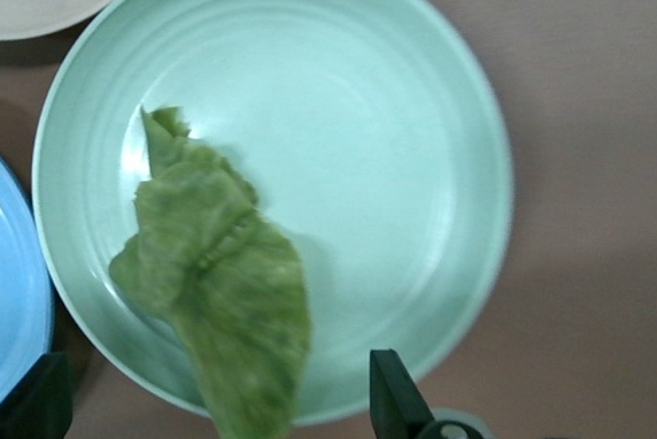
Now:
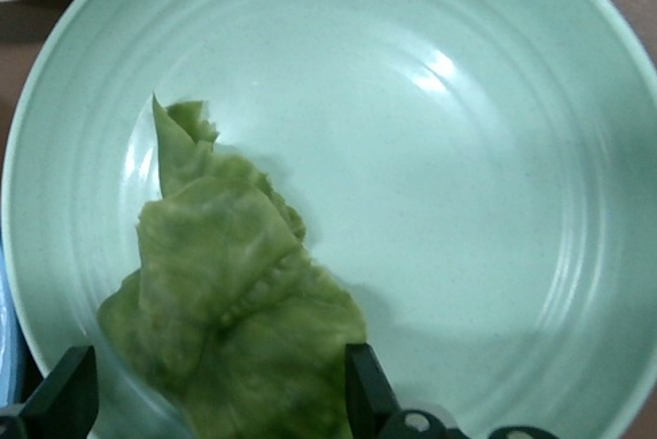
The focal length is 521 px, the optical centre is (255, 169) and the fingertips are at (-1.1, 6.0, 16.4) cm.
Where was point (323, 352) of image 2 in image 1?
[271, 280]
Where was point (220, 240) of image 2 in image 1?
[195, 207]
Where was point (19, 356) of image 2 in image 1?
[50, 302]
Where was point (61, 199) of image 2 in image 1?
[75, 184]
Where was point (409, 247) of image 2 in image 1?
[334, 205]
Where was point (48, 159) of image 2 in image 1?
[65, 154]
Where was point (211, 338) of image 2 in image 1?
[192, 276]
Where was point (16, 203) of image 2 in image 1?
[43, 189]
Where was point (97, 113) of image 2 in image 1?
[99, 118]
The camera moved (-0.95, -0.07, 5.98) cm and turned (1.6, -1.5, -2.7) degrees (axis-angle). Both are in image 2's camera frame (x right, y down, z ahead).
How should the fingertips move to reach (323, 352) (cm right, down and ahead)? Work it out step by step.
In image 1: (271, 280)
Lens distortion: small
Without the rotation = (271, 280) rotated by (-1.6, 1.5, 2.7) degrees = (279, 296)
Disparity in y = 296 - 352 = -56 px
Pixels from centre = 296 - 169 = 127 px
Depth = (focal length · move down - pixels from centre · move ahead) / disparity = (521 · (-0.07) - 127 · 5.98) / (-56) = (-36.47 - 759.46) / (-56) = -795.93 / (-56) = 14.2 cm
Right of the camera = (x - centre x) · depth / focal length = (323 - 255) · 14.2 / 521 = 1.9 cm
Down from the camera = (y - centre y) · depth / focal length = (352 - 169) · 14.2 / 521 = 5.0 cm
Offset = (right, down, depth) - fingertips = (1.9, 5.0, 14.2) - (-1.1, 6.0, 16.4) = (3.0, -1.0, -2.2) cm
Between the fingers? maybe
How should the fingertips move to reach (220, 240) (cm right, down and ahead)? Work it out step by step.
In image 1: (195, 207)
Lens distortion: small
Without the rotation = (195, 207) rotated by (-1.6, 1.5, 2.7) degrees = (207, 219)
Disparity in y = 219 - 240 = -21 px
Pixels from centre = 219 - 169 = 50 px
Depth = (focal length · move down - pixels from centre · move ahead) / disparity = (521 · (-0.07) - 50 · 5.98) / (-21) = (-36.47 - 299) / (-21) = -335.47 / (-21) = 16.0 cm
Right of the camera = (x - centre x) · depth / focal length = (220 - 255) · 16.0 / 521 = -1.1 cm
Down from the camera = (y - centre y) · depth / focal length = (240 - 169) · 16.0 / 521 = 2.2 cm
Offset = (right, down, depth) - fingertips = (-1.1, 2.2, 16.0) - (-1.1, 6.0, 16.4) = (0.0, -3.8, -0.4) cm
Between the fingers? no
